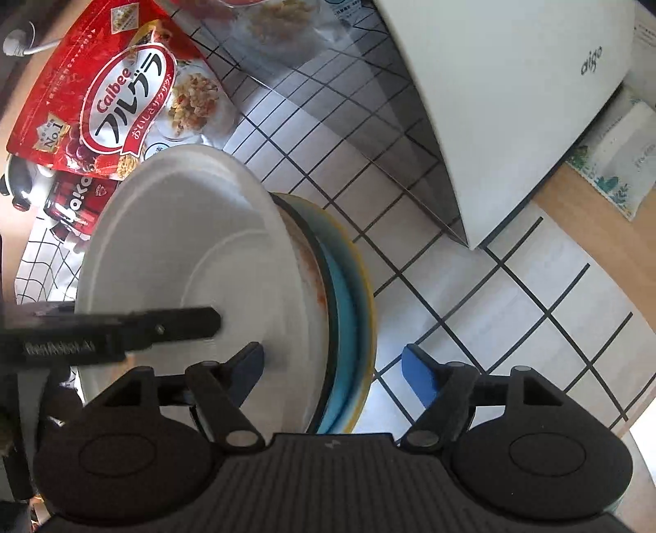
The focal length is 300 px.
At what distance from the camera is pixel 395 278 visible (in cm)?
17.9

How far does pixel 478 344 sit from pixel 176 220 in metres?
0.17

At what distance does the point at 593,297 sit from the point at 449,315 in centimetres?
8.6

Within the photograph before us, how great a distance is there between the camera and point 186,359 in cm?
16.1

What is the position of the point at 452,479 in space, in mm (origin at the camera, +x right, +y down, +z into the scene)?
(21, 36, 42)

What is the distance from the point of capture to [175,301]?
0.17 meters

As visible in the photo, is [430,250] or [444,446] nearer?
[444,446]

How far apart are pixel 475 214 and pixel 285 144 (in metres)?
0.21

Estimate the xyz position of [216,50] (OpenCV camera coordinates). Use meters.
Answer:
(-0.147, -0.285, 0.289)

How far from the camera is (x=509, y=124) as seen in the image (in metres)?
0.08

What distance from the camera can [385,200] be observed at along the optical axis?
0.20 m

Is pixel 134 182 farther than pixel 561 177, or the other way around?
pixel 561 177

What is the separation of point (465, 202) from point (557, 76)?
2.63 inches

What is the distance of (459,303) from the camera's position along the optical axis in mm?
157

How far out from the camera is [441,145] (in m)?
0.07

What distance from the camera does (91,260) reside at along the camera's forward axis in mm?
134

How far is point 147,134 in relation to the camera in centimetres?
25.9

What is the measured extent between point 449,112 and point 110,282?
0.599 feet

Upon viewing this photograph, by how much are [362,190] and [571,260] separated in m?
0.14

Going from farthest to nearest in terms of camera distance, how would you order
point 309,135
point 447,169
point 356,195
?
1. point 309,135
2. point 356,195
3. point 447,169

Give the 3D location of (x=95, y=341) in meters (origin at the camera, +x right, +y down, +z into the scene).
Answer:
(-0.105, 0.029, 0.102)

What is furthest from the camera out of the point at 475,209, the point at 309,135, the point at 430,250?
the point at 309,135

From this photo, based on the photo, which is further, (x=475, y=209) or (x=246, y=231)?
(x=246, y=231)
